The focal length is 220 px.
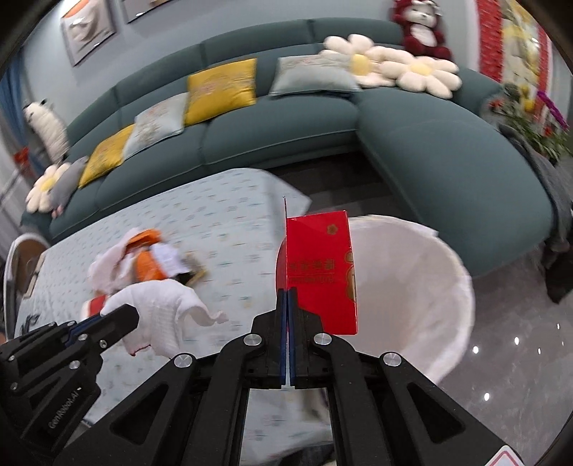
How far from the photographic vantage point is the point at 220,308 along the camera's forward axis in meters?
0.294

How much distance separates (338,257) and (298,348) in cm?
8.3

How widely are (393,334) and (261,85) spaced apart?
4.321 feet

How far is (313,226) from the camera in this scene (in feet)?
0.518

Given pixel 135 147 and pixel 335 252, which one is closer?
pixel 335 252

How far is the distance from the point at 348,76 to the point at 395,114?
14.45 inches

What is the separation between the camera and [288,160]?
949 mm

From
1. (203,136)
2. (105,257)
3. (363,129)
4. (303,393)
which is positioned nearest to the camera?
(303,393)

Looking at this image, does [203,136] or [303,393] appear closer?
[303,393]

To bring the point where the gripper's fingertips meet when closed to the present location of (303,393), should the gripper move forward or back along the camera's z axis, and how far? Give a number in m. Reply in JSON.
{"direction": "forward", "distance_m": 0.101}

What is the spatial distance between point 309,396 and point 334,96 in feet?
3.625

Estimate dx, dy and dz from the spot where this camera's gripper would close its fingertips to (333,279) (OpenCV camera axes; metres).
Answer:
(0.029, -0.011, 0.015)

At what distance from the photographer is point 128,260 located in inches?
12.87

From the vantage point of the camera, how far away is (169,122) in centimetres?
91.3

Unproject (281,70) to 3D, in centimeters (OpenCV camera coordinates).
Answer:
(-3.4, -90.5, 92.8)

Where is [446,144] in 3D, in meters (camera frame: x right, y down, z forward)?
(0.489, -0.298, 0.506)

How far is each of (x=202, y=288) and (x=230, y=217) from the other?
0.147 metres

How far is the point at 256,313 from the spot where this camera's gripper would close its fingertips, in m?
0.168

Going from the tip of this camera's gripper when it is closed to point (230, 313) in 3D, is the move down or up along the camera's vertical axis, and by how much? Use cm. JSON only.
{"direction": "down", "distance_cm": 6.3}

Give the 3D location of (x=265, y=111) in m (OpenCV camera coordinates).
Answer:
(-0.100, -0.568, 0.855)

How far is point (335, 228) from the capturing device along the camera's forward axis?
15.4cm

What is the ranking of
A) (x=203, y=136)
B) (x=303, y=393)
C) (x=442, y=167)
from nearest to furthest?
(x=303, y=393) → (x=442, y=167) → (x=203, y=136)

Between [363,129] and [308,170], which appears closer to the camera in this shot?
[363,129]

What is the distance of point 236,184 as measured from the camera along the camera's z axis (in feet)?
1.551

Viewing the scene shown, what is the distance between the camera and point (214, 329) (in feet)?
0.901

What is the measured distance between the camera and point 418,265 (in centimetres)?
31.7

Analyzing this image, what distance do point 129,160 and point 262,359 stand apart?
1.280m
